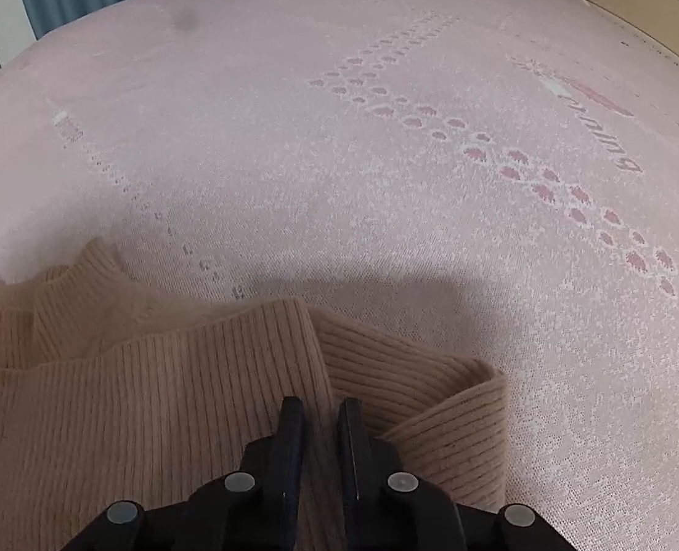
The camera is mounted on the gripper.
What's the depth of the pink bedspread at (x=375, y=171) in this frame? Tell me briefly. The camera is 21.2 cm from the pink bedspread at (x=375, y=171).
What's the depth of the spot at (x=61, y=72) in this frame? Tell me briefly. The camera is 42.7 cm from the spot at (x=61, y=72).
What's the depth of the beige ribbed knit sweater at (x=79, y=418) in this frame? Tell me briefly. The camera is 11.5 cm from the beige ribbed knit sweater at (x=79, y=418).
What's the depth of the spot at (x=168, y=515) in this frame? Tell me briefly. The camera is 6.4 cm from the spot at (x=168, y=515).
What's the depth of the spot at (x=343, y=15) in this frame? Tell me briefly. The camera is 43.9 cm from the spot at (x=343, y=15).
